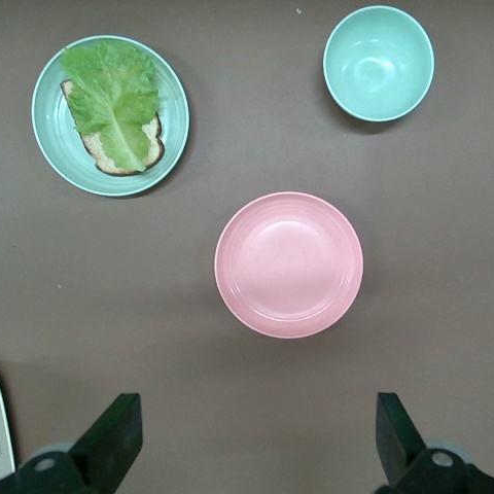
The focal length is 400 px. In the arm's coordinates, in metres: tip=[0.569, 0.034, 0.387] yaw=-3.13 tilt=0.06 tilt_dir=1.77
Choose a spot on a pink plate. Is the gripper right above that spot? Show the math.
Pink plate: at (287, 267)
Where the gripper would land: (275, 256)
Gap right in the image ~ 0.018 m
Gap up in the image ~ -0.015 m
Image right, in the arm's axes = (cos(yaw), sin(yaw)) = (cos(-3.13), sin(-3.13)) = (-1.000, -0.012)
Image up, in the arm's axes = (-sin(yaw), cos(yaw)) = (0.012, -1.000)
Move = gap right * image right + gap up * image up = 0.018 * (-1.000, -0.012) + (-0.015) * (0.012, -1.000) = (-0.018, 0.015) m
New position = tip + move = (0.569, 0.034) + (-0.018, 0.015) = (0.551, 0.049) m
Distance to move = sqrt((-0.018)**2 + 0.015**2) = 0.023 m
Lined up (within 0.02 m)? 0.023 >= 0.02, so no
